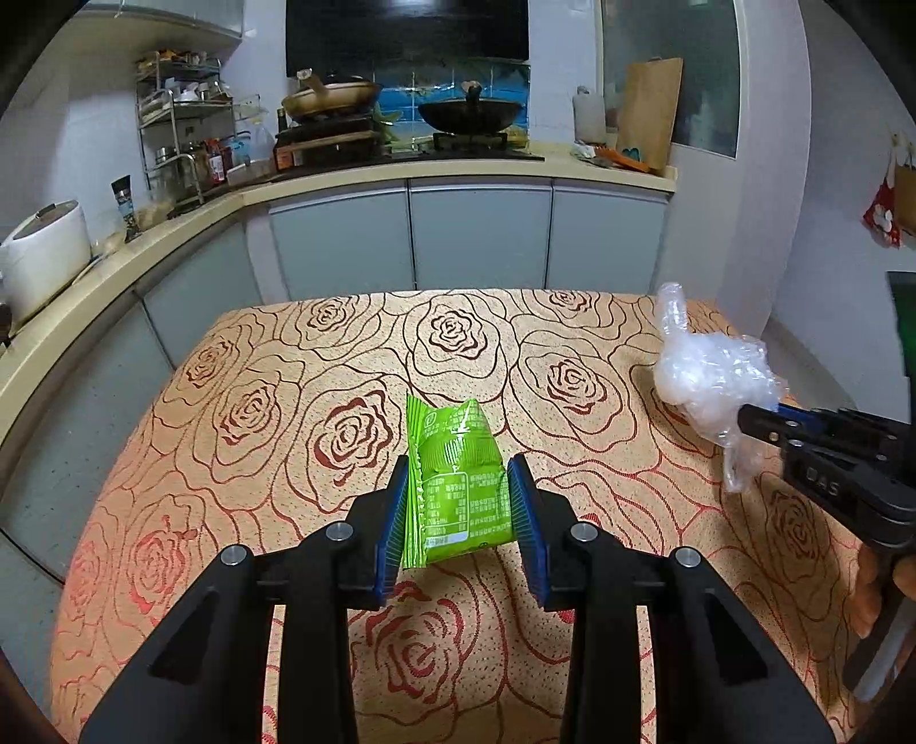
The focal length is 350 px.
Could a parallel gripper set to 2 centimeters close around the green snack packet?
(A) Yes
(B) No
(B)
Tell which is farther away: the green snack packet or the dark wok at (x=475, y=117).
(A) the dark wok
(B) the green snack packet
(A)
